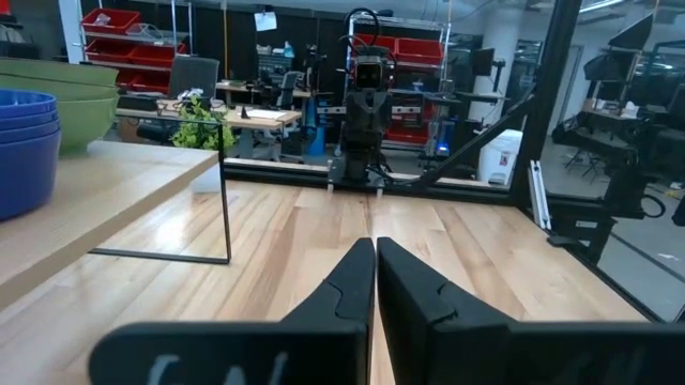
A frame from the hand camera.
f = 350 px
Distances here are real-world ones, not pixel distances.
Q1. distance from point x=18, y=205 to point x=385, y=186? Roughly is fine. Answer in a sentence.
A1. The distance separating point x=18, y=205 and point x=385, y=186 is roughly 63 centimetres.

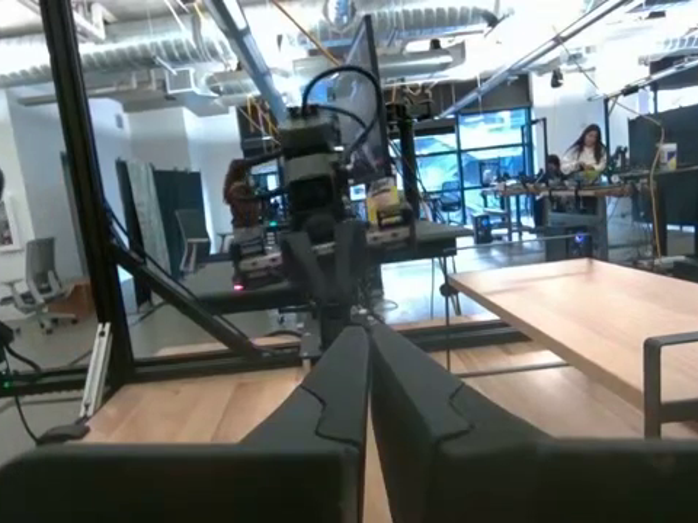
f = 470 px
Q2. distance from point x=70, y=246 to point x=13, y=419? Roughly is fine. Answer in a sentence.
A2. The distance separating point x=70, y=246 and point x=13, y=419 is roughly 430 centimetres.

